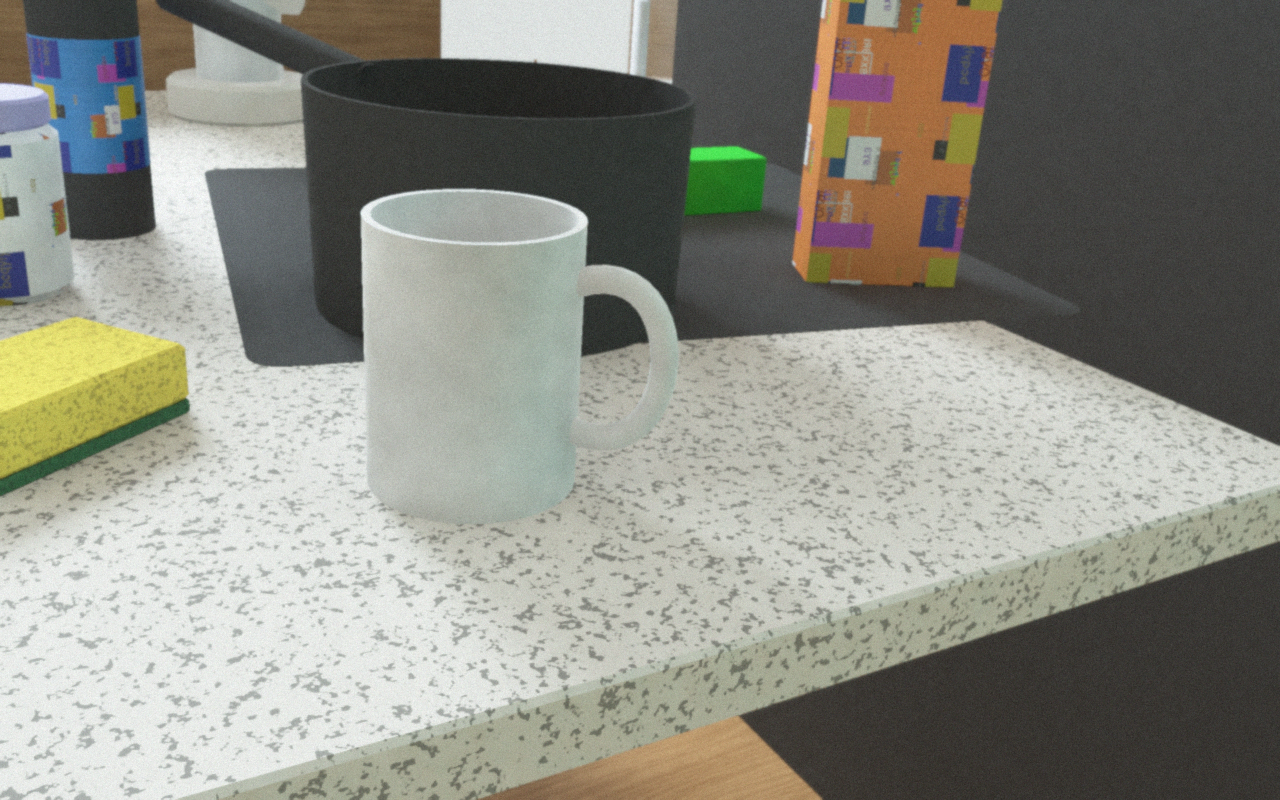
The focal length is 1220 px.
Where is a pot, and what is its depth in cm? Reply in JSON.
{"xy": [481, 153], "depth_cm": 54.1}
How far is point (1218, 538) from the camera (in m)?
0.496
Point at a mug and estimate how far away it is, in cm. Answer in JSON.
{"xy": [488, 353], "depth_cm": 40.8}
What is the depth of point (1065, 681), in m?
1.111
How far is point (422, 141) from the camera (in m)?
0.542
